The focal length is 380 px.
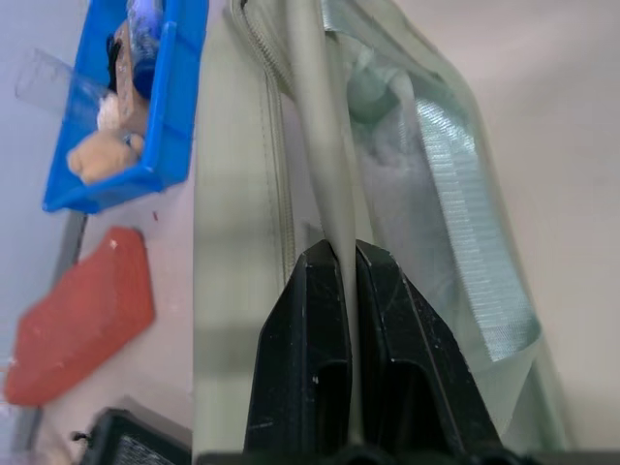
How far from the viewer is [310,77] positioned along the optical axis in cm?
9.2

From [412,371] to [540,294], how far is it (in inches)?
6.73

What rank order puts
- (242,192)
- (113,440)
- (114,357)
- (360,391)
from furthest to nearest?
(114,357)
(113,440)
(242,192)
(360,391)

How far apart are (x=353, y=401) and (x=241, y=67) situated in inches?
4.28

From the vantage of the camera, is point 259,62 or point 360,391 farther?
point 259,62

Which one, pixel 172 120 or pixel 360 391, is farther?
pixel 172 120

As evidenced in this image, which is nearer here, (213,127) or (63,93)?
(213,127)

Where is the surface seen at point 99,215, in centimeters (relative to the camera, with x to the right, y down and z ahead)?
(-29.0, -2.6, 51.5)

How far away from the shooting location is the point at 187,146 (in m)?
0.420

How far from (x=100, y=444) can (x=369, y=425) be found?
37.9cm

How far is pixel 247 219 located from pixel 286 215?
0.012 metres

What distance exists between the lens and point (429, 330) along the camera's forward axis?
6.5 cm

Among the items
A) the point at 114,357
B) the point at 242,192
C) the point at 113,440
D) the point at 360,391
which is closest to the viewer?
the point at 360,391

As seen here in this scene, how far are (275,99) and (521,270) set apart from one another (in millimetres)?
160

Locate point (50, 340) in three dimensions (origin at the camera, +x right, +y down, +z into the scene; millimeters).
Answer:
(-304, 124, 437)

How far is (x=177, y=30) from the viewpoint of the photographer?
425mm

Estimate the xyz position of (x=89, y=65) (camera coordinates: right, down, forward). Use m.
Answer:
(-0.334, -0.255, 0.563)

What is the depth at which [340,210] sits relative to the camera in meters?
0.083

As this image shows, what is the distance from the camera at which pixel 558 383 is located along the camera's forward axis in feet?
0.596

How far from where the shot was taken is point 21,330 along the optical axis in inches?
19.42

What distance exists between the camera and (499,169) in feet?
0.733

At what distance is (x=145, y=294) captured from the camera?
39.7 cm

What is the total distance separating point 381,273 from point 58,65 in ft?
1.787
